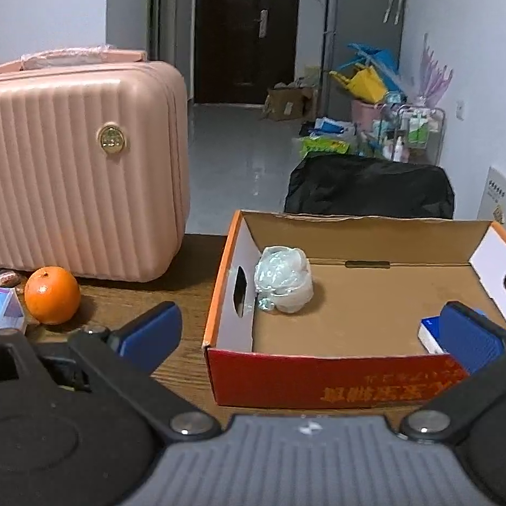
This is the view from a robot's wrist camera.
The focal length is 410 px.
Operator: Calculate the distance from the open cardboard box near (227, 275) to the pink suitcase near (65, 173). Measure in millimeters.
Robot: 194 mm
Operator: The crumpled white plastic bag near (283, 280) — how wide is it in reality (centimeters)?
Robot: 5.9 cm
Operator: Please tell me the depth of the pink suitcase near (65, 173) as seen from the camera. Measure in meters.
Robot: 0.349 m
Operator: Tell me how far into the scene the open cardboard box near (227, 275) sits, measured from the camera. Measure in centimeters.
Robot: 35.4 cm
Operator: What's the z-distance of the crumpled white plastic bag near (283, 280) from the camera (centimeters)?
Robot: 39.2 cm
